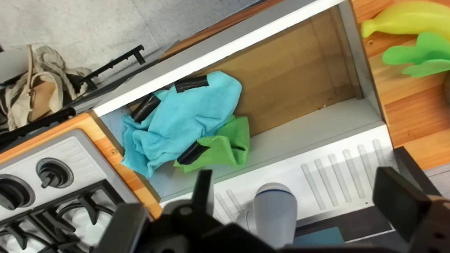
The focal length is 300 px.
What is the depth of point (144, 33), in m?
0.879
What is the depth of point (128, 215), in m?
0.104
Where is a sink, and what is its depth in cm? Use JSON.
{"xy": [229, 50], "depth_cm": 33.9}
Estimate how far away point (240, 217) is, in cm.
39.0
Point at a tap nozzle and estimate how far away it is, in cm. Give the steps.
Position in the image: (275, 215)
Edges: (253, 215), (297, 215)
Apparent size = 297 - 253 = 44 px
Actual size: about 5.8 cm
Distance from the camera = focal length * actual size / apparent size = 300 * 5.8 / 44 = 39.5 cm
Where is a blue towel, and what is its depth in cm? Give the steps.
Position in the image: (188, 119)
Edges: (124, 153), (235, 78)
Apparent size = sqrt((235 - 124)^2 + (153 - 78)^2) = 134 px
Actual size: about 18.3 cm
Distance from the camera = focal length * actual size / apparent size = 300 * 18.3 / 134 = 41.0 cm
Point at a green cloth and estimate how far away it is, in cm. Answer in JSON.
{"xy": [232, 140], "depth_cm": 39.0}
